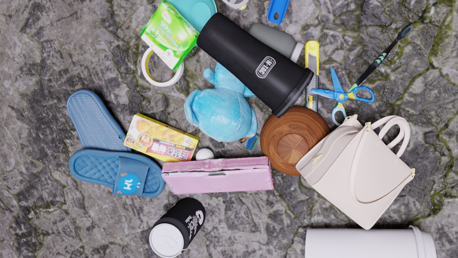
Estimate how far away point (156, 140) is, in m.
0.720
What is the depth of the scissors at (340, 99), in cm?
66.0
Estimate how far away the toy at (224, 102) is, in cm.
66.8
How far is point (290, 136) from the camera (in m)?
0.625
